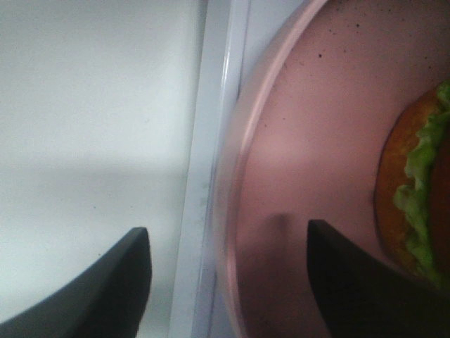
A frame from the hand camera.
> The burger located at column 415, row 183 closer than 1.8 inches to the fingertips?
Nope.
